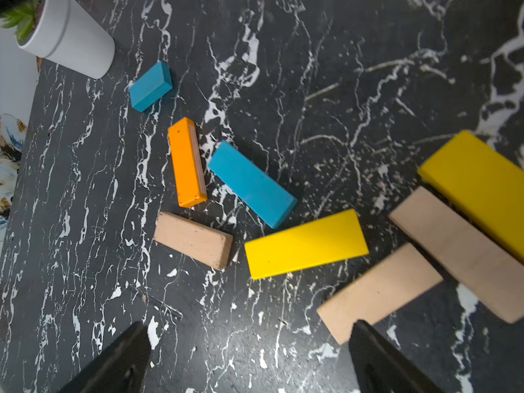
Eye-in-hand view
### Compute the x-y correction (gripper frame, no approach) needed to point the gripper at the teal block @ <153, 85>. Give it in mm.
121 mm to the left and 85 mm up.

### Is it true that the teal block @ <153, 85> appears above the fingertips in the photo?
Yes.

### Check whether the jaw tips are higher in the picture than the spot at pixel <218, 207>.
No.

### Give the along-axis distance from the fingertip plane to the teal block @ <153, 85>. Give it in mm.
Approximately 242 mm.

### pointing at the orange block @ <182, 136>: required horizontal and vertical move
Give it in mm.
75 mm to the left and 40 mm up.

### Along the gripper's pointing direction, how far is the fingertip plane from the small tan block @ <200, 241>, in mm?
Approximately 115 mm.

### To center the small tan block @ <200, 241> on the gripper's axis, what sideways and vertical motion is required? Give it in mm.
49 mm to the left and 39 mm down.

